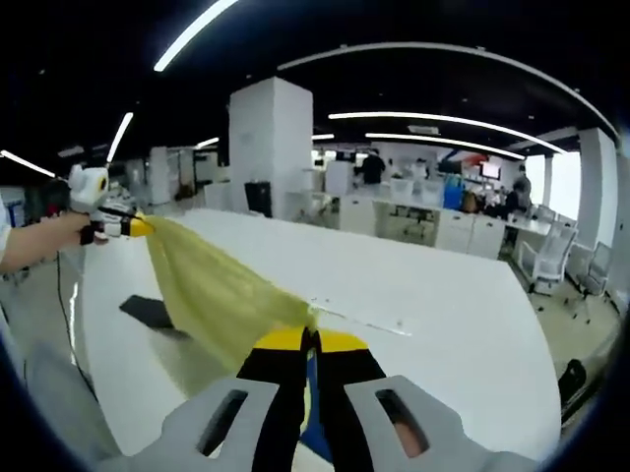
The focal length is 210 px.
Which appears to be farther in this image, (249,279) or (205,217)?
(205,217)

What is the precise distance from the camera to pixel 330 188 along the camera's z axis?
2558 mm

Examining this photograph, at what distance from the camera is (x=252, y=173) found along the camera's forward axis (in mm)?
3030

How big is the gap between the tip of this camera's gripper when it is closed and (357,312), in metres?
0.400

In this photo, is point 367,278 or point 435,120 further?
point 435,120

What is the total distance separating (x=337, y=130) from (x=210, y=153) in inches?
163.32

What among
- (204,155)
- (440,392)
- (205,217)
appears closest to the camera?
(440,392)

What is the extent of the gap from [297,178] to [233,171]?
1.226m

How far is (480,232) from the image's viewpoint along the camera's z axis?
5.392 ft

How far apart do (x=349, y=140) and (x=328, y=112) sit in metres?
1.855

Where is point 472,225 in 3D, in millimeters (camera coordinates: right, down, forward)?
(1659, -114, 1690)

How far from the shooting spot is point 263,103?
2.629 m

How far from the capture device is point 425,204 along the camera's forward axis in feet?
6.753

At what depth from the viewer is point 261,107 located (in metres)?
2.663

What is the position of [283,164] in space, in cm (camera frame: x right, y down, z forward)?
(-40.3, -106.6, 295.0)

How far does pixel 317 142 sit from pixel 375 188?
4223 millimetres

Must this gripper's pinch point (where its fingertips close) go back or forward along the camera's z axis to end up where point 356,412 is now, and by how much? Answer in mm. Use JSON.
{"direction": "back", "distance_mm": 83}

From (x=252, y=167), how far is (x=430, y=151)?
18.365ft

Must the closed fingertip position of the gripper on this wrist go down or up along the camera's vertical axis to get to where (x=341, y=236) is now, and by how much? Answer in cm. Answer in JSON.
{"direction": "up", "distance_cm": 5.6}

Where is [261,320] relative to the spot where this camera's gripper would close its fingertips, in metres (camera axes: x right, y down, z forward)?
(-0.052, 0.013, 0.030)

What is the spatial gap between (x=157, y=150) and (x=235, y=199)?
3878mm

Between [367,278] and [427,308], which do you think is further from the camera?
[367,278]

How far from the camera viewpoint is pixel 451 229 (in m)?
1.836

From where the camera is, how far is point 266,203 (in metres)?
2.865

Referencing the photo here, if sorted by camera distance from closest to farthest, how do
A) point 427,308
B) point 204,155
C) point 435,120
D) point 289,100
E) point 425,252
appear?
point 427,308, point 425,252, point 289,100, point 435,120, point 204,155

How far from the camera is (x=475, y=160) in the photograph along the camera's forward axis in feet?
15.036

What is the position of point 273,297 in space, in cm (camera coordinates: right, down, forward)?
(-3.0, 4.8, 16.0)
